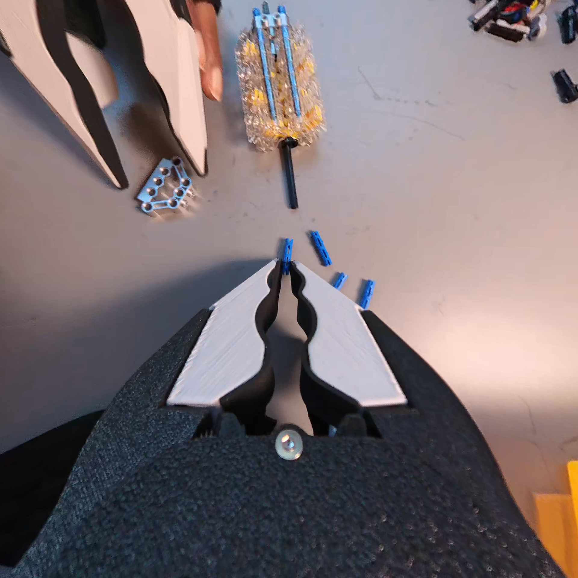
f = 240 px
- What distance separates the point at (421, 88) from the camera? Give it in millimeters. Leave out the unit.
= 174
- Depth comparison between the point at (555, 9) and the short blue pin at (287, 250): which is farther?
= point at (555, 9)
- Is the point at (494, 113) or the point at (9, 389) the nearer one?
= point at (9, 389)
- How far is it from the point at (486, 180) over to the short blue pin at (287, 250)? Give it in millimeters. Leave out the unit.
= 145
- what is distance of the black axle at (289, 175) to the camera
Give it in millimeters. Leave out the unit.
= 162
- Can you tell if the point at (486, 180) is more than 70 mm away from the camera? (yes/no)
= yes
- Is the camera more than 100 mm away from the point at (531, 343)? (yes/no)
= yes
